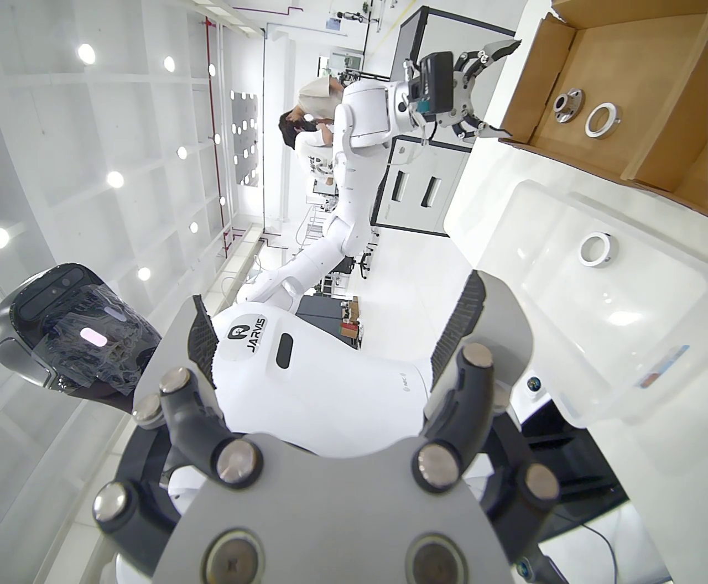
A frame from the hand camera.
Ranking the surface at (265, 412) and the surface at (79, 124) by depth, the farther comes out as the surface at (79, 124).
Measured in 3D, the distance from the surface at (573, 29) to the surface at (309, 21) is twenty-one feet.
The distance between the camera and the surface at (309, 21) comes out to fifteen feet.
